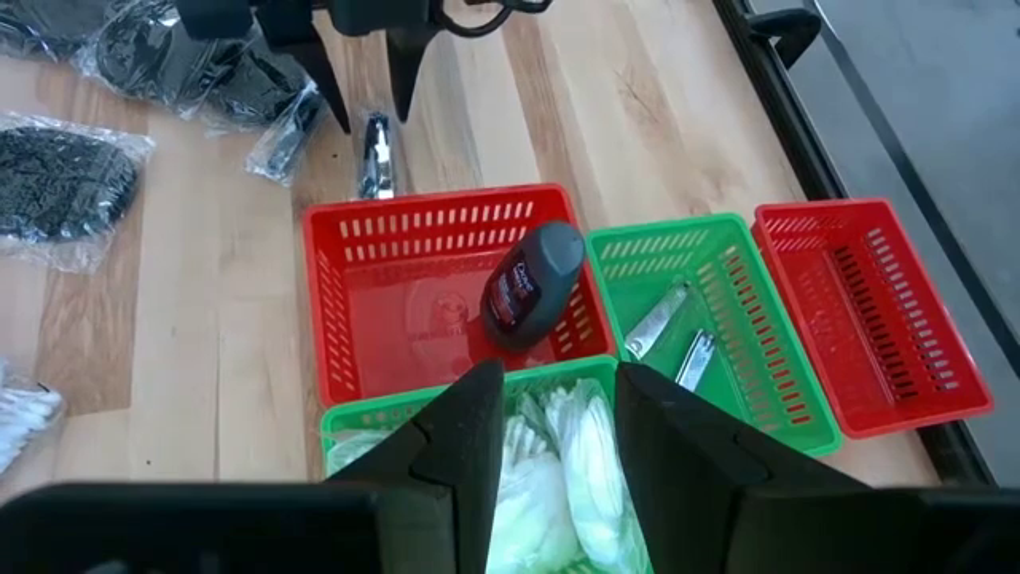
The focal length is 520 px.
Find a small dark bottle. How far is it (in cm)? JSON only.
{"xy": [526, 295], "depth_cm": 25.4}
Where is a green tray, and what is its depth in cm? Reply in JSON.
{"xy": [759, 383], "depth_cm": 33.0}
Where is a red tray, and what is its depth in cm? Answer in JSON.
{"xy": [886, 351], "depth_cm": 36.5}
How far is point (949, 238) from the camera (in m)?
1.670
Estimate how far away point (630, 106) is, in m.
0.430
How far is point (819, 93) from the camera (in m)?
1.835
